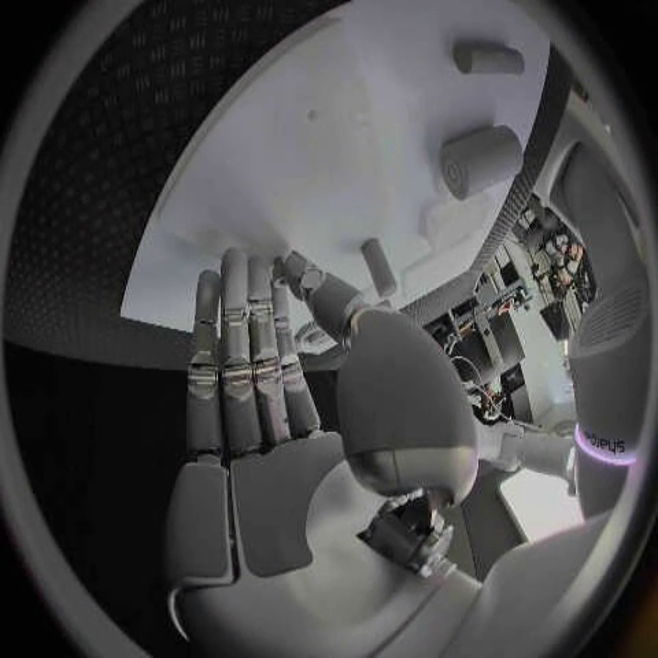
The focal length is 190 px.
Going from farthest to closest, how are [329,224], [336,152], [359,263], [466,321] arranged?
[466,321], [359,263], [329,224], [336,152]

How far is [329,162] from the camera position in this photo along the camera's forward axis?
0.08 m

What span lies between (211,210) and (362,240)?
112 millimetres

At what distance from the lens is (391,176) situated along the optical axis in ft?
0.33

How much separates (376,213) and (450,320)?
1.28m

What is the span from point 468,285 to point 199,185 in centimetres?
62.6

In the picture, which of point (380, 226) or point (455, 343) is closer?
point (380, 226)

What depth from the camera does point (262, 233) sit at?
0.10 m

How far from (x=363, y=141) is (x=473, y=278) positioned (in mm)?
526

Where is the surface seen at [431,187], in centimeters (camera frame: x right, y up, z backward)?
(8.5, 8.9, -11.6)

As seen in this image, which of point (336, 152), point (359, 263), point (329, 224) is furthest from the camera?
point (359, 263)

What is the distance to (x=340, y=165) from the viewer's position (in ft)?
0.27

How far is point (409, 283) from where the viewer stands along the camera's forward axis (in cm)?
26.3

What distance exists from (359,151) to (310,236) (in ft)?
0.18

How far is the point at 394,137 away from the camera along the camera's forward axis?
0.08 meters

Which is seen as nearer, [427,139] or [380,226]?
[427,139]

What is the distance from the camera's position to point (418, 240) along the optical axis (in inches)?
6.91

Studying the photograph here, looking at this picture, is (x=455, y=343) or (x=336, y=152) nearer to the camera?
(x=336, y=152)

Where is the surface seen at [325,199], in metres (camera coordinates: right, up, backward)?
(0.001, 0.060, -0.099)

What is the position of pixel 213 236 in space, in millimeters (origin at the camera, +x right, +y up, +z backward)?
(-63, 41, -88)

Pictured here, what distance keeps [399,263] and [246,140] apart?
192mm

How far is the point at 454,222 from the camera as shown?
0.16 m

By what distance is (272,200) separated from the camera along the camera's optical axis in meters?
0.09
